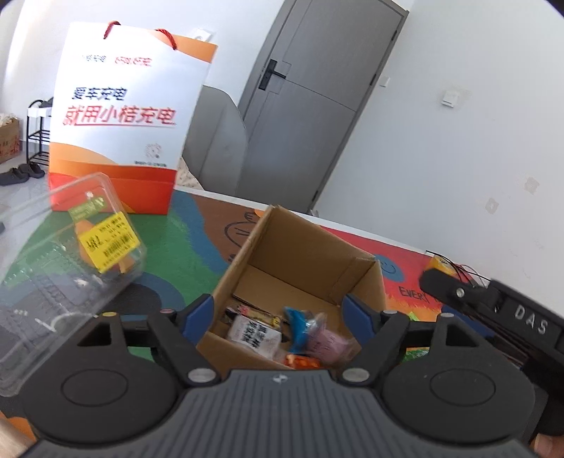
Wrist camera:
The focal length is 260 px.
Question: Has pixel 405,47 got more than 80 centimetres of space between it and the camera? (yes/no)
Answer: Yes

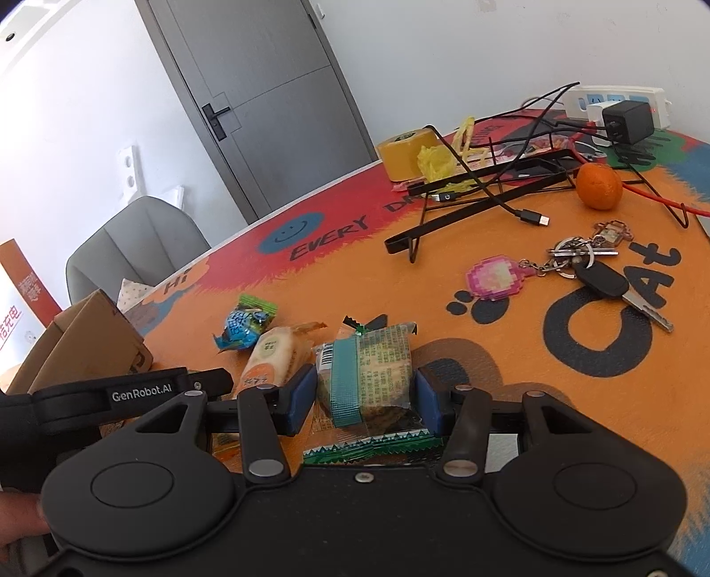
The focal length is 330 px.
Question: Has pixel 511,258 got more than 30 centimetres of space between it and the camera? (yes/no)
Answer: No

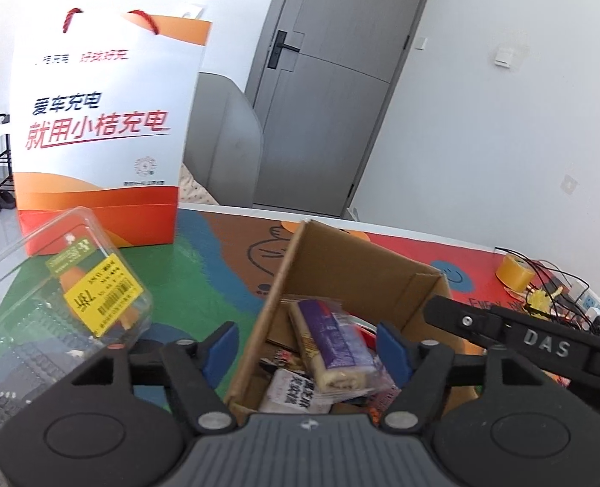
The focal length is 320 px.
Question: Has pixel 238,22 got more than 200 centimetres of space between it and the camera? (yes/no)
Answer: No

